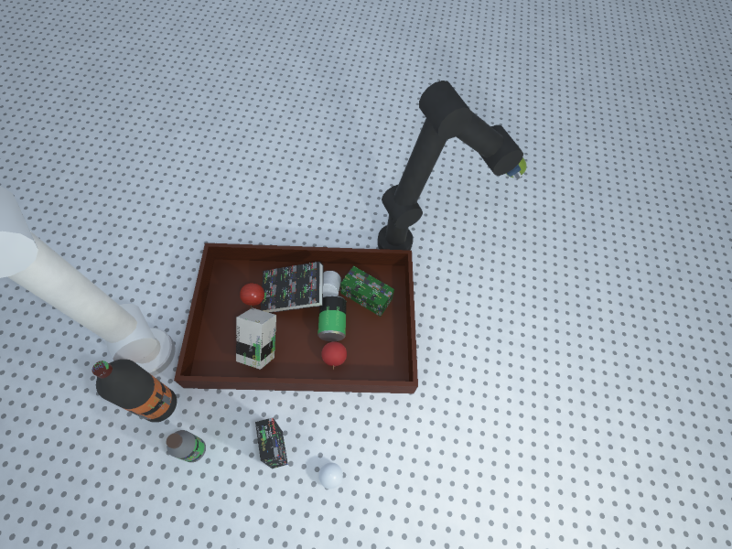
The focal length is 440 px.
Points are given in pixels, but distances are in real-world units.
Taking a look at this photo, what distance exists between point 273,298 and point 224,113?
2.723ft

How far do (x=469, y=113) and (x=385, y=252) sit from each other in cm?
47.5

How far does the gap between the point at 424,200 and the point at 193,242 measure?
75.2 centimetres

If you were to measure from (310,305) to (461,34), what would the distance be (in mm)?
1485

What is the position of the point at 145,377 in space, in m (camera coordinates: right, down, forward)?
(-0.472, 0.220, 0.936)

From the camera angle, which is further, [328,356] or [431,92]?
[328,356]

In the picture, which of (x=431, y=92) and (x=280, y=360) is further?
(x=280, y=360)

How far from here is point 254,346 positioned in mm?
1094

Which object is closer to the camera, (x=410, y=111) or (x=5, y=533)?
(x=5, y=533)

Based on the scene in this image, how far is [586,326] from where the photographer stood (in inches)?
50.37

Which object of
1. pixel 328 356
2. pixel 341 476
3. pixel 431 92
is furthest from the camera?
pixel 328 356

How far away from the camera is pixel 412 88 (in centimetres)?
174.6

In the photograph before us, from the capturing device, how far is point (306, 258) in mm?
1310

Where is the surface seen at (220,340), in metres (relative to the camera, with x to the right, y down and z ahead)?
(-0.397, 0.181, 1.198)

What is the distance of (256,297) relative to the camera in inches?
46.33

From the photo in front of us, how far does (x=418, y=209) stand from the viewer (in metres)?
1.177

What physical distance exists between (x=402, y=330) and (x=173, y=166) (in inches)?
37.69

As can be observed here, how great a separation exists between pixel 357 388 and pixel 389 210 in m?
0.481

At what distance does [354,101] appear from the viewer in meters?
1.693

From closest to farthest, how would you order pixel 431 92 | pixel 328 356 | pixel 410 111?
1. pixel 431 92
2. pixel 328 356
3. pixel 410 111

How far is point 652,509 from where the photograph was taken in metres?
1.054

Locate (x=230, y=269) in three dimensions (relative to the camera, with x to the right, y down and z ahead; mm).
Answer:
(-405, -15, 1306)

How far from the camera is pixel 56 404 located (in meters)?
1.099
